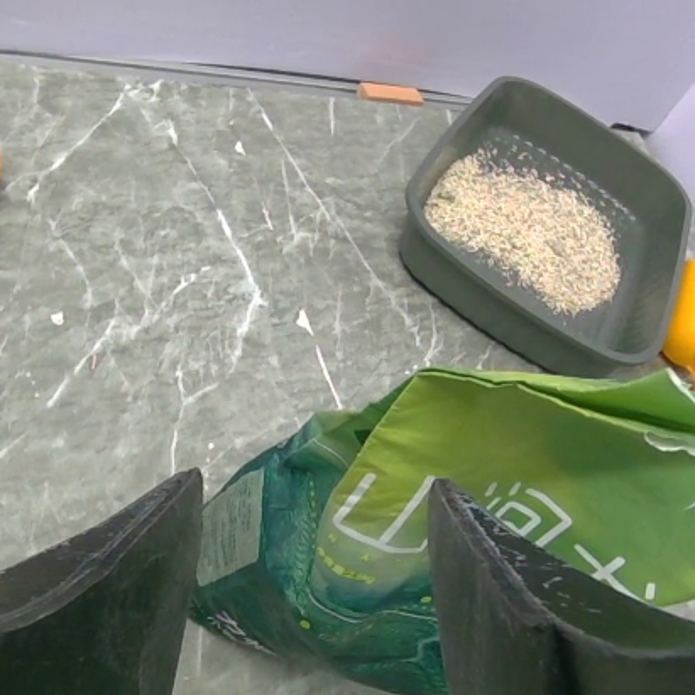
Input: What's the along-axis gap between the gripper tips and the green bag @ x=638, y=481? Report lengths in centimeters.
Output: 4.4 cm
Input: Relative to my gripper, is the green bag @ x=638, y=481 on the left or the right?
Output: right
